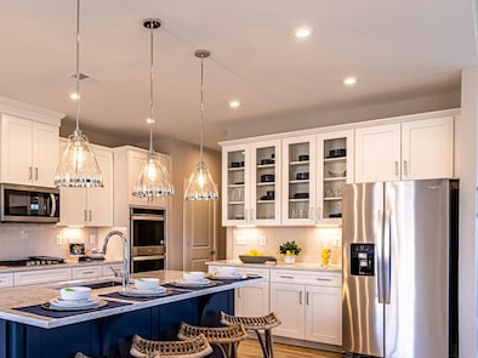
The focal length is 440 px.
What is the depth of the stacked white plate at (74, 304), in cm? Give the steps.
Edges: (43, 303), (105, 305)
True size ~ 31.7 cm
Size in pixels = sqrt((105 - 43)**2 + (305 - 303)**2) = 62 px
Distance = focal length * true size / size in pixels = 440 * 31.7 / 62 = 225.0 cm
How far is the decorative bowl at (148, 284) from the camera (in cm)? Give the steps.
Edges: (134, 283), (159, 283)
True size ~ 16.0 cm
Size in pixels = 159 - 134 = 25 px
Distance = focal length * true size / size in pixels = 440 * 16.0 / 25 = 281.6 cm
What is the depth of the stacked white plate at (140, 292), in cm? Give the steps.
Edges: (120, 293), (167, 292)
True size ~ 29.1 cm
Size in pixels = sqrt((167 - 120)**2 + (293 - 292)**2) = 47 px
Distance = focal length * true size / size in pixels = 440 * 29.1 / 47 = 272.4 cm
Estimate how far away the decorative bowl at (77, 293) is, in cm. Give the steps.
Edges: (60, 293), (90, 293)
True size ~ 16.0 cm
Size in pixels = 90 - 60 = 30 px
Distance = focal length * true size / size in pixels = 440 * 16.0 / 30 = 234.7 cm
